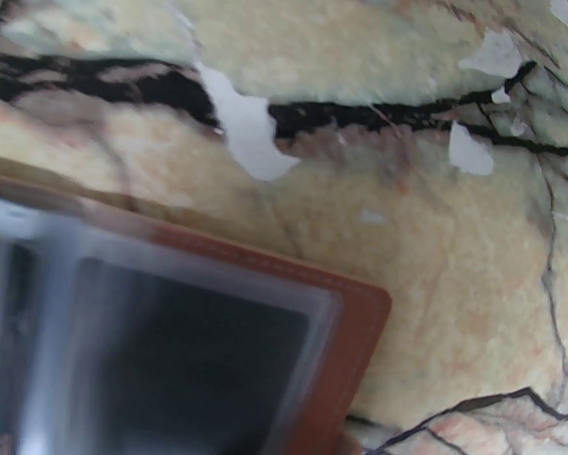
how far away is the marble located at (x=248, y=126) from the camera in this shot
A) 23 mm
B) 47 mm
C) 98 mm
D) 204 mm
C
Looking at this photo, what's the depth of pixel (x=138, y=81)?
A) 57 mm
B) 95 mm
B
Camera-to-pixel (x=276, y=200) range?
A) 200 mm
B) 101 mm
B
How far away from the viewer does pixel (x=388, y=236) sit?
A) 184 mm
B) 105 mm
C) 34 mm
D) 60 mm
B
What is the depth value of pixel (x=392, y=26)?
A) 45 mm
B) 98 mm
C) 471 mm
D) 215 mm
B
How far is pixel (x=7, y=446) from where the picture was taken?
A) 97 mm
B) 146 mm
A
